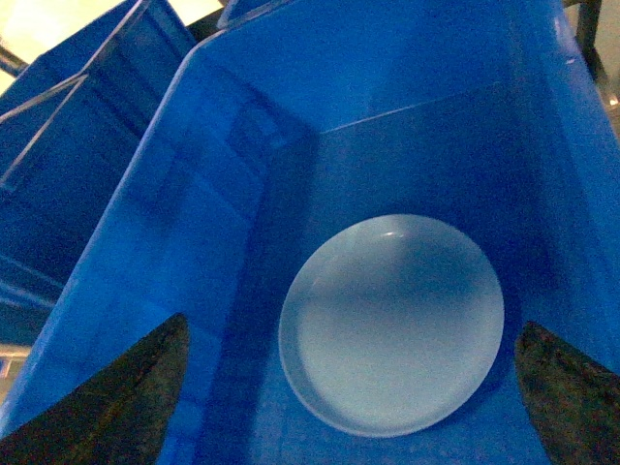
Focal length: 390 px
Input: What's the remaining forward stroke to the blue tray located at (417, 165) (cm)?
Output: 32.2 centimeters.
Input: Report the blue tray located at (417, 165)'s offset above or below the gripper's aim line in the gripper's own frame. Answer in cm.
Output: 6.6 centimeters down.
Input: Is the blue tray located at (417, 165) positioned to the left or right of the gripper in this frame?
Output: Right.
